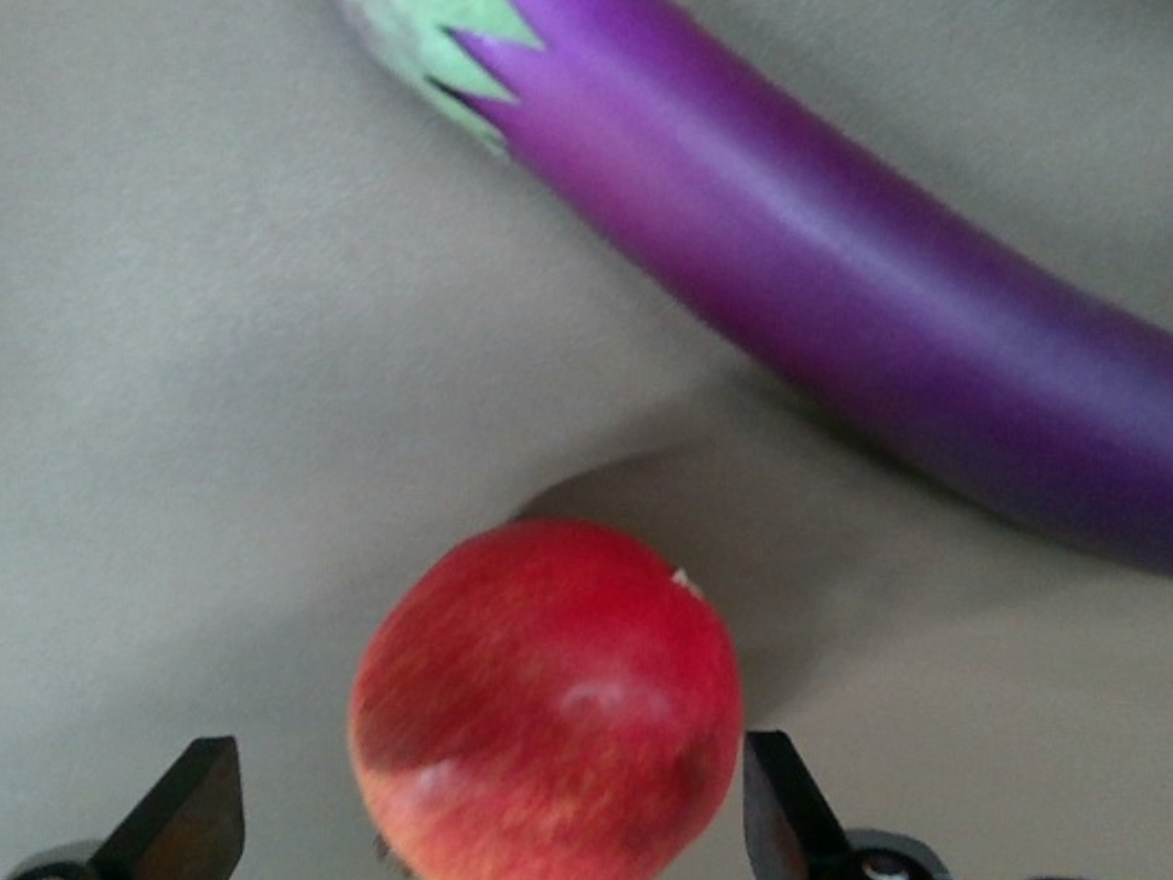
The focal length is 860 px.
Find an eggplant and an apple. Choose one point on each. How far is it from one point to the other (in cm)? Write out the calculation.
Eggplant: pixel (852, 278), depth ≈ 13.1 cm
Apple: pixel (550, 724), depth ≈ 14.2 cm
Difference in the image plane ≈ 8.6 cm
Depth difference = 14.2 − 13.1 = 1.1 cm
Total distance = √(difference in the image plane² + depth difference²) = √(8.6² + 1.1²) = 8.7 cm
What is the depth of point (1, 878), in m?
0.286
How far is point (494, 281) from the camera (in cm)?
18.0
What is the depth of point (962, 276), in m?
0.130
